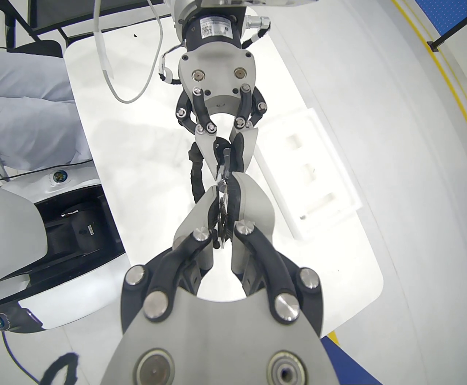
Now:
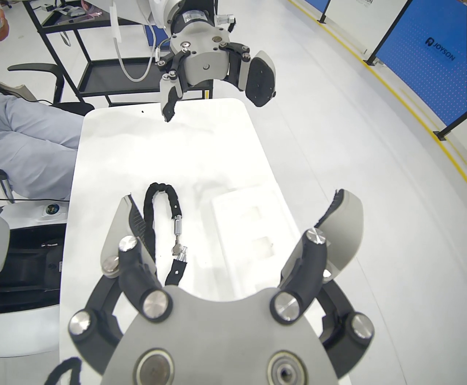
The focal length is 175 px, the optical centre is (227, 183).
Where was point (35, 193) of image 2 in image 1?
[37, 163]
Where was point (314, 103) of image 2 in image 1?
[309, 10]
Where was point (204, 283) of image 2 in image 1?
hidden
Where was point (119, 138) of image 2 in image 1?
[118, 76]
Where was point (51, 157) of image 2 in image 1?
[39, 116]
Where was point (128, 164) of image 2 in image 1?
[143, 108]
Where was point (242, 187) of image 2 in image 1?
[274, 117]
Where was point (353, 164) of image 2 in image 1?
[352, 82]
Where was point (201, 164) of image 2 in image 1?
hidden
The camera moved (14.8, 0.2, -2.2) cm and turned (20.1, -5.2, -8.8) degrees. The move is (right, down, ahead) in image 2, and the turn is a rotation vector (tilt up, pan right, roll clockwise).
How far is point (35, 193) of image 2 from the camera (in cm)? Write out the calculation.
In image 1: (37, 163)
Lens distortion: too large to triangulate
Depth by eye ≈ 58.1 cm
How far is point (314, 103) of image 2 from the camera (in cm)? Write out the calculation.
In image 1: (309, 10)
Lens distortion: too large to triangulate
Depth by eye ≈ 170.2 cm
